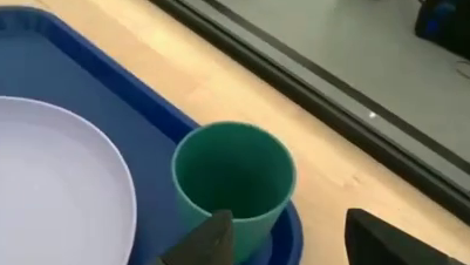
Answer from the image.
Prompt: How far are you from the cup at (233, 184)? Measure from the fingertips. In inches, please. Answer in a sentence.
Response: The straight-line distance between the gripper tips and the cup at (233, 184) is 7.4 inches.

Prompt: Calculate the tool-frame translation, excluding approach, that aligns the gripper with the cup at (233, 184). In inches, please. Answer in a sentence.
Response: To center the cup at (233, 184) on the tool axis, the gripper moves 1.0 inches left and 2.6 inches down.

